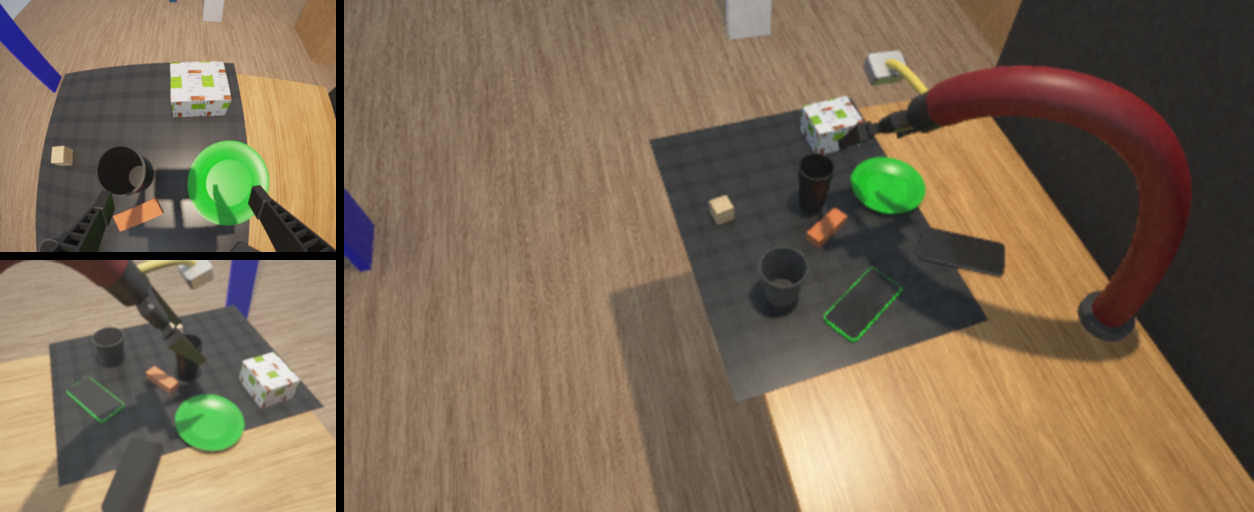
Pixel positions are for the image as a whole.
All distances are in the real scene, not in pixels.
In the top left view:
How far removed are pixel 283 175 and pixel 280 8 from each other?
244.1cm

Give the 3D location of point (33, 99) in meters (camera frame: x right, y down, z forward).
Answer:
(-1.346, -0.265, 1.343)

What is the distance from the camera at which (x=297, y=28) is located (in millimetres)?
1322

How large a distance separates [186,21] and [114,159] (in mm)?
1675

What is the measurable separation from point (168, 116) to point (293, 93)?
0.297 meters

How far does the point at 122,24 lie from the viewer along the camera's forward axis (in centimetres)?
157.4

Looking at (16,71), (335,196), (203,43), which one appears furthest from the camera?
(16,71)

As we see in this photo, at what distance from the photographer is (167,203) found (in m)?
0.272

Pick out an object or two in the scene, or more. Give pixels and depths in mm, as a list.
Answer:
- block (138, 214): 251 mm
- box (199, 89): 275 mm
- plate (226, 181): 272 mm

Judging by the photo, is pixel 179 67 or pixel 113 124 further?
pixel 113 124

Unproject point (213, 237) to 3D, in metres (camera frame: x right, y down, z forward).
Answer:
(0.078, 0.187, 0.242)

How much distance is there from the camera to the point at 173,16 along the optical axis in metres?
1.536

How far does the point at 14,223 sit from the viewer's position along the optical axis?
2.977ft

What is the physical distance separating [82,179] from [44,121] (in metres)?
1.307

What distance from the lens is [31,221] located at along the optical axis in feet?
3.013

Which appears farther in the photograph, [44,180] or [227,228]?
[44,180]

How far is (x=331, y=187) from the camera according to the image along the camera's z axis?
237mm

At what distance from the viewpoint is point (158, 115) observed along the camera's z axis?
0.333 meters
